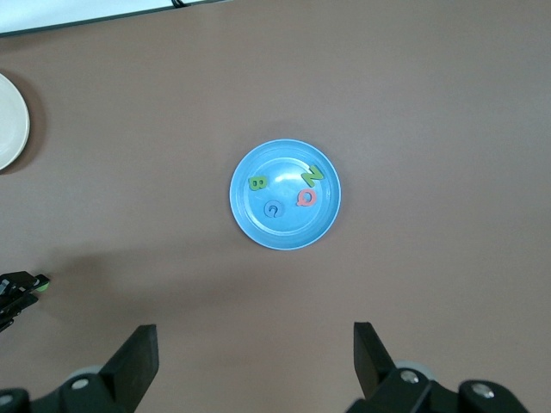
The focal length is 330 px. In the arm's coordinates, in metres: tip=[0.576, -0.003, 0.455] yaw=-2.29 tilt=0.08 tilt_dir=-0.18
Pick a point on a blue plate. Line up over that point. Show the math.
Blue plate: at (284, 233)
Spot straight below the gripper: (279, 228)
Gap right in the image ≈ 0.009 m
Gap up in the image ≈ -0.009 m
Image right, in the arm's axes = (cos(yaw), sin(yaw)) = (cos(-2.29), sin(-2.29)) = (-0.659, -0.752)
Image up, in the arm's axes = (-sin(yaw), cos(yaw)) = (0.752, -0.659)
Move = gap right · image right + gap up · image up = 0.009 · (-0.659, -0.752) + (-0.009) · (0.752, -0.659) = (-0.013, -0.001) m
New position = tip + move = (0.576, -0.003) + (-0.013, -0.001) = (0.563, -0.004) m
Length of the move = √((-0.013)² + (-0.001)²) = 0.013 m
Already lined up (within 0.02 m)? 0.013 < 0.02, so yes
